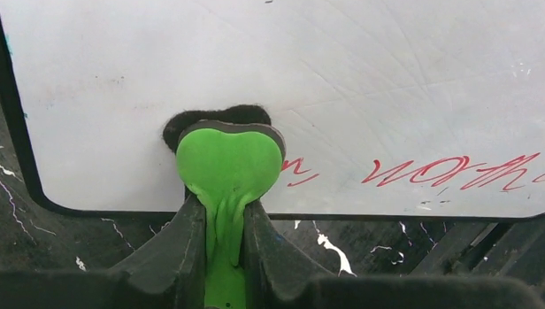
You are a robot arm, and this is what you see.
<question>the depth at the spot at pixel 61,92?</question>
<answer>11.5 cm</answer>
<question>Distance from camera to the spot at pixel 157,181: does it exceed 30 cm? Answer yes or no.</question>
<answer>no</answer>
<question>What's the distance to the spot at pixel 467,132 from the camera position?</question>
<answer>17.1 cm</answer>
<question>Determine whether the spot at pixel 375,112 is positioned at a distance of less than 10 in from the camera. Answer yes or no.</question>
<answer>yes</answer>
